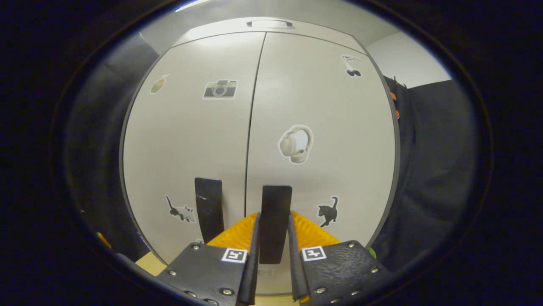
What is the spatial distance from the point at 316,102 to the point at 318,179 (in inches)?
4.82

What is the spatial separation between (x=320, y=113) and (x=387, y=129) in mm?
151

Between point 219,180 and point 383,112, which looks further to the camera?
point 383,112

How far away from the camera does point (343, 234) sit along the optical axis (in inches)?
6.95

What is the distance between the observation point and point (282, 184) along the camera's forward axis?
0.170m

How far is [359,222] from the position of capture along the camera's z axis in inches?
7.01

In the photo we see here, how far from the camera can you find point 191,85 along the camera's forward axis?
0.518ft

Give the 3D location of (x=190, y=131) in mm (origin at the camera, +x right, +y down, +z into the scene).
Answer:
(-112, -38, 160)

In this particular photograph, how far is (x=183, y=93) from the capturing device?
15.7 cm

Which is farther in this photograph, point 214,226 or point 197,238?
point 197,238

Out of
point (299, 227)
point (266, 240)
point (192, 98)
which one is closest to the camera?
point (299, 227)

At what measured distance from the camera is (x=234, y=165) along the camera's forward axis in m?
0.167

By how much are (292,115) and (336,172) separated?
0.352ft

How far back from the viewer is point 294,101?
17.2cm

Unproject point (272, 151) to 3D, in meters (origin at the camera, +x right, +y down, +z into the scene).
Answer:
(0.001, -0.006, 0.170)

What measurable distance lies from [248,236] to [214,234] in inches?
3.02

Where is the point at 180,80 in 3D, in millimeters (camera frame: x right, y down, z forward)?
(-155, -144, 155)

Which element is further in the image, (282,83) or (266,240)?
(282,83)

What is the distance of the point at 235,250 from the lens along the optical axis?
64mm

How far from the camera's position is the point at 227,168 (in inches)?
6.53

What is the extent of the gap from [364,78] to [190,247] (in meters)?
0.364

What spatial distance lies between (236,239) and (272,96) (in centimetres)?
18.8

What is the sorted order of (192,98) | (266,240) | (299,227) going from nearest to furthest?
(299,227) → (266,240) → (192,98)
